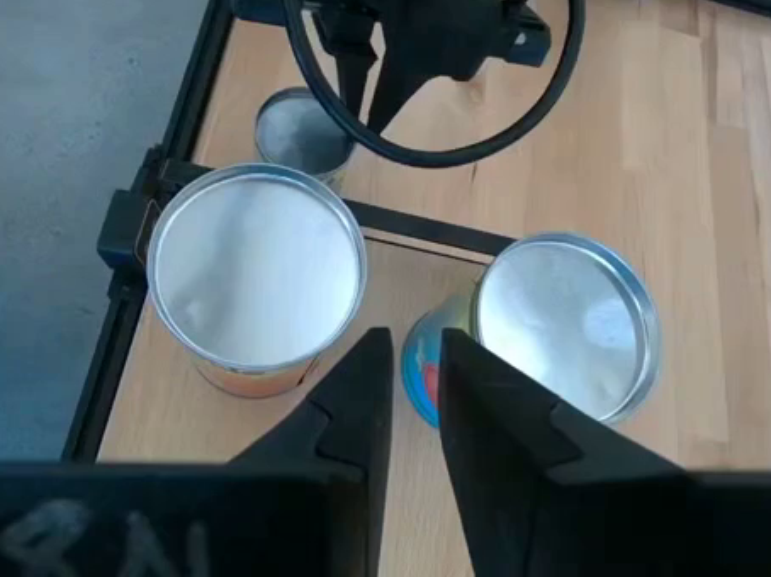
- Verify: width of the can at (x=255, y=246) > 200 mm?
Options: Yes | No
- No
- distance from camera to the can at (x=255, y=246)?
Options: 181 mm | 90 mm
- 181 mm
